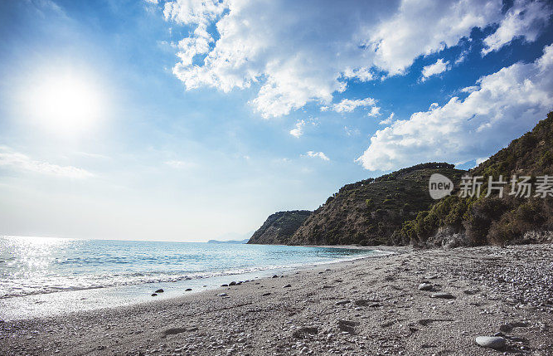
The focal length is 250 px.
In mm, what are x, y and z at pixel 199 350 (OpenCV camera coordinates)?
(-1885, 4251, 6071)

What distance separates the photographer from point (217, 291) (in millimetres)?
14579

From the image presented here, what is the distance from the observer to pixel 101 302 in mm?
12499

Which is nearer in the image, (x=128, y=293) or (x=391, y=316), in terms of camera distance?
(x=391, y=316)

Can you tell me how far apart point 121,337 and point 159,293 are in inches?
328

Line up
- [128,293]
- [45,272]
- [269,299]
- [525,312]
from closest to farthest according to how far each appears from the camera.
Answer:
[525,312]
[269,299]
[128,293]
[45,272]

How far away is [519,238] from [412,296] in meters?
25.8

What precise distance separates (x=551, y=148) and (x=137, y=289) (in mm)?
42828

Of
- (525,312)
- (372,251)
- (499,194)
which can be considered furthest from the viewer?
(372,251)

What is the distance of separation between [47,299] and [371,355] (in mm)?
15896

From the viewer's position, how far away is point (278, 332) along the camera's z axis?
276 inches

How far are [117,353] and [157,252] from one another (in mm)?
62476

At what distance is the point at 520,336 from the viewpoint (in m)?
5.14

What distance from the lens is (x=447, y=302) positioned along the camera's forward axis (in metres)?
8.10

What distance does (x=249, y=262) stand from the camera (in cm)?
3810

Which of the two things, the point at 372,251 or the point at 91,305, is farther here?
the point at 372,251

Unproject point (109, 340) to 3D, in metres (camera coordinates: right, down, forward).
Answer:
(-4.81, 4.71, 7.19)

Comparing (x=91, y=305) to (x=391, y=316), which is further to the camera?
(x=91, y=305)

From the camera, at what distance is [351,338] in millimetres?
6007

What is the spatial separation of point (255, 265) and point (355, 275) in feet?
65.0

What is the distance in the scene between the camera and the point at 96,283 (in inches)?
707

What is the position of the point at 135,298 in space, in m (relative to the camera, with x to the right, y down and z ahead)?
(-7.61, 6.56, 13.56)

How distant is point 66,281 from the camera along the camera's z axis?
59.4 ft
